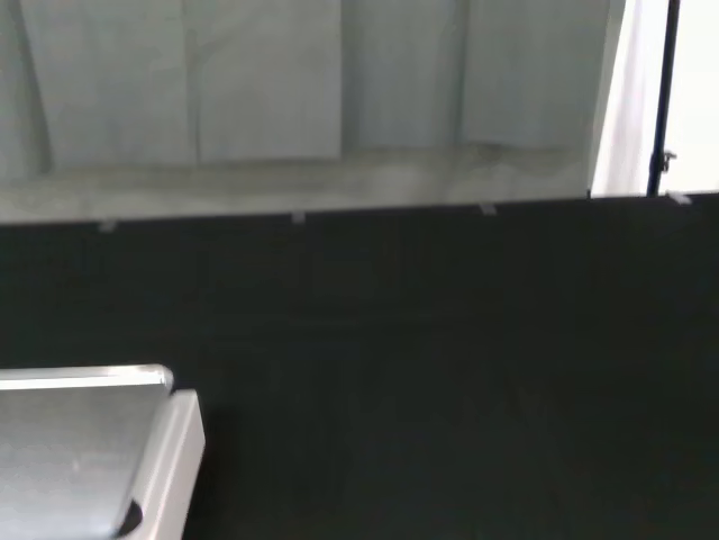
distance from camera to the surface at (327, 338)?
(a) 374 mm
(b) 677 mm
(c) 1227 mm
(b) 677 mm

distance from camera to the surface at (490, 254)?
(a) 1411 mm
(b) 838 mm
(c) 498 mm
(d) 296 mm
(b) 838 mm

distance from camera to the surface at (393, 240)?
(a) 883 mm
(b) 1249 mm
(a) 883 mm

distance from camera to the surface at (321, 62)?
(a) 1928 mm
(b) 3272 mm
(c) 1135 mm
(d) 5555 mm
(c) 1135 mm

